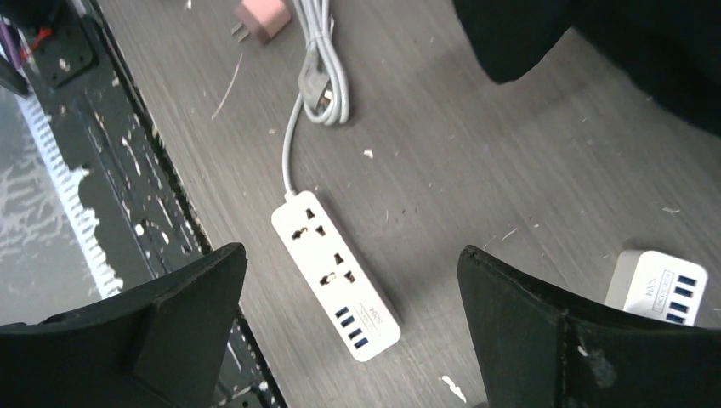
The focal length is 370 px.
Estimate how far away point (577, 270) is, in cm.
32.4
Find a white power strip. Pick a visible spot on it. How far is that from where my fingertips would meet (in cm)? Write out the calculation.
Where the fingertips would meet: pixel (348, 253), depth ≈ 14.9 cm
White power strip: pixel (361, 318), depth ≈ 32.1 cm
Forward = object depth - fingertip depth = 32.1 - 14.9 = 17.2 cm
Right of the fingertips ≈ 0.8 cm
Down from the fingertips ≈ 7.8 cm
Distance = sqrt(forward^2 + right^2 + down^2) = sqrt(17.2^2 + 0.8^2 + 7.8^2) = 18.9 cm
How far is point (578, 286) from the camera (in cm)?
32.3
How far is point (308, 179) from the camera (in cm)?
37.5
